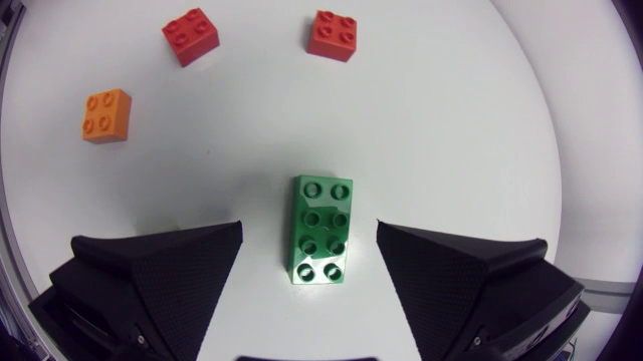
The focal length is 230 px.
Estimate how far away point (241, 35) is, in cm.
14.1
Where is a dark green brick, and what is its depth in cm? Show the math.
Position in the image: (319, 230)
Edges: (290, 228), (347, 233)
Apparent span = sqrt((347 - 290)**2 + (233 - 228)**2) = 57 px
Actual span ~ 3.2 cm
Depth = focal length * actual span / apparent span = 230 * 3.2 / 57 = 12.9 cm
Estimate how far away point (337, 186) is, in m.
0.13
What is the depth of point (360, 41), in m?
0.17
